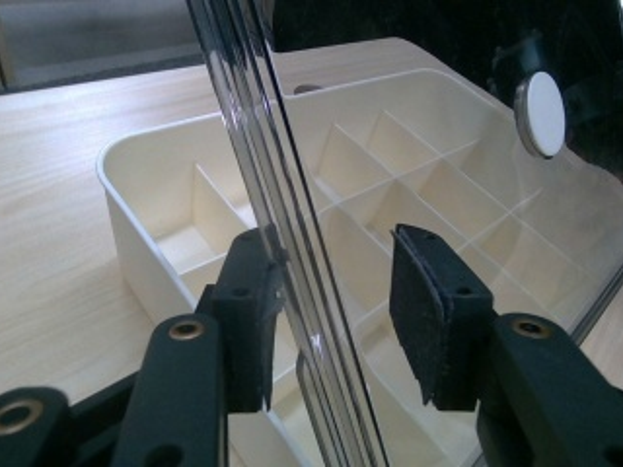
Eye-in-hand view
Comparing how far the spot at pixel 610,88 and the spot at pixel 236,431 are from the camera, the nearer is the spot at pixel 236,431.
The range from the camera to the box at pixel 145,195 is 22.7 cm.
The z-distance from the camera to the spot at pixel 614,360 is 30.2 cm.
The z-distance from the camera to the spot at pixel 22,67 is 134.5 cm.
